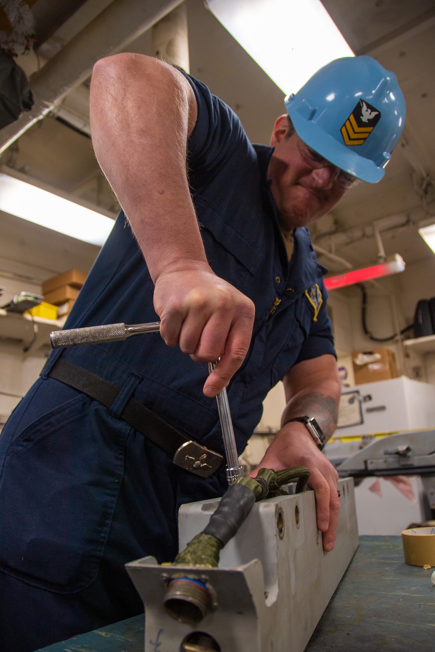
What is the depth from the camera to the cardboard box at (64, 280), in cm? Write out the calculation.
Edge pixels: (42, 284), (86, 277)
Actual span across the view ≈ 28.9 cm
Span in pixels = √((86 - 42)² + (284 - 277)²) = 45 px
Focal length ≈ 430 px
Distance = focal length · actual span / span in pixels = 430 · 28.9 / 45 = 276.2 cm
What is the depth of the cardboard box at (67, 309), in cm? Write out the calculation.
Edge pixels: (69, 299), (59, 318)
Actual span across the view ≈ 13.7 cm
Span in pixels = √((69 - 59)² + (318 - 299)²) = 21 px
Distance = focal length · actual span / span in pixels = 430 · 13.7 / 21 = 280.5 cm
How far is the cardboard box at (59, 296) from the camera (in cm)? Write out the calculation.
Edge pixels: (43, 294), (77, 295)
Actual span across the view ≈ 22.2 cm
Span in pixels = √((77 - 43)² + (295 - 294)²) = 34 px
Distance = focal length · actual span / span in pixels = 430 · 22.2 / 34 = 280.8 cm
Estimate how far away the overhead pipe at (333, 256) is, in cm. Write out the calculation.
Edge pixels: (313, 246), (352, 267)
Actual span across the view ≈ 39.6 cm
Span in pixels = √((352 - 313)² + (267 - 246)²) = 44 px
Distance = focal length · actual span / span in pixels = 430 · 39.6 / 44 = 387.0 cm
